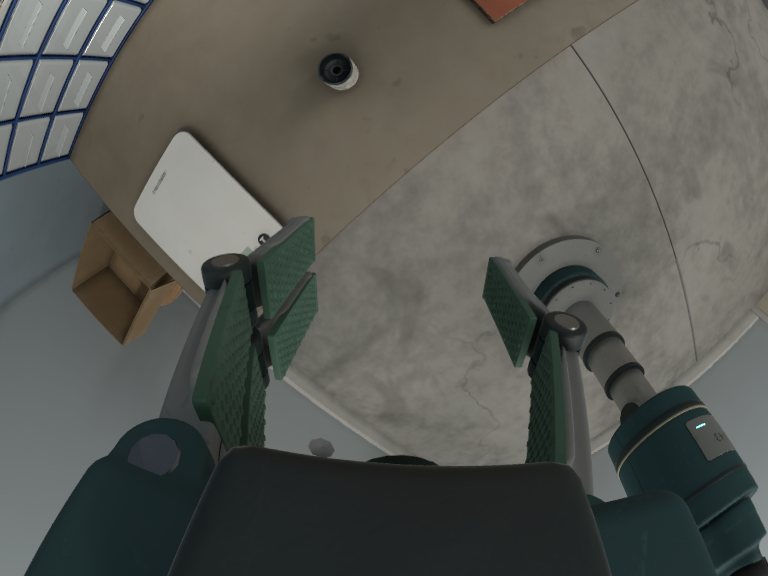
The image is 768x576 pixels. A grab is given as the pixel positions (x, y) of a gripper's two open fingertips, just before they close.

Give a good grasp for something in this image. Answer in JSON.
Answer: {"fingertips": [[322, 90], [358, 54]]}

